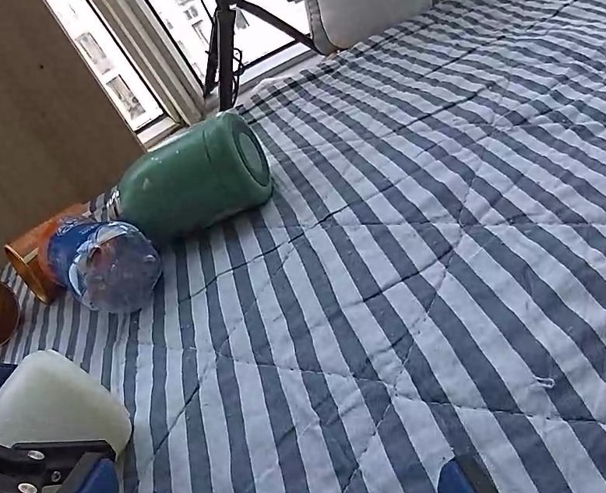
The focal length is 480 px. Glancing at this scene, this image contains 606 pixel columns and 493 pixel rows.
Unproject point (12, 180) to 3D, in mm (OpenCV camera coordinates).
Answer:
(-400, -108, 580)

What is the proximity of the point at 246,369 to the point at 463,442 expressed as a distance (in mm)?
117

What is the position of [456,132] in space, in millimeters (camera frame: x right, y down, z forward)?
(107, -82, 320)

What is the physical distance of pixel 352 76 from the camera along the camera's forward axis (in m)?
0.502

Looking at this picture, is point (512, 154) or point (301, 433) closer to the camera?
point (301, 433)

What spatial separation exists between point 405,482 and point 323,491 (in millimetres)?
32

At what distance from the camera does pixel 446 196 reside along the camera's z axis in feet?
0.881

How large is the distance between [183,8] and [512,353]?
665mm

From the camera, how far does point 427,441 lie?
16.1 cm

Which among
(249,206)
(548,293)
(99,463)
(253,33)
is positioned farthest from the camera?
(253,33)

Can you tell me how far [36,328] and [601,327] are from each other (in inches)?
17.31

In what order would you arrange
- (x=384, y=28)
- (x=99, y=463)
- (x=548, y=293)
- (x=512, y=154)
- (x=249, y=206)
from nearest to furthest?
(x=99, y=463) → (x=548, y=293) → (x=512, y=154) → (x=249, y=206) → (x=384, y=28)

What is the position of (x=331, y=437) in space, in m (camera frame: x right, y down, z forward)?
(0.012, 0.075, 0.180)

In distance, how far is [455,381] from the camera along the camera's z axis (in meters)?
0.176

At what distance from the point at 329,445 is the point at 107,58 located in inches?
26.28

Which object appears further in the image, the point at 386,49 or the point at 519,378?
the point at 386,49

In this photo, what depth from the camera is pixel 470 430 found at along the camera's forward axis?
0.157 m

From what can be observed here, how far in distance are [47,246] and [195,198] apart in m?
0.139

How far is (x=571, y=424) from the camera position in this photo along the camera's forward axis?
0.460ft

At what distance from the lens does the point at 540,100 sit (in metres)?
0.307

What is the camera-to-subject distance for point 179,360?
10.35 inches

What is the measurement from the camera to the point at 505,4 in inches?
19.56

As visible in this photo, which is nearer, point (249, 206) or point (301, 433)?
point (301, 433)
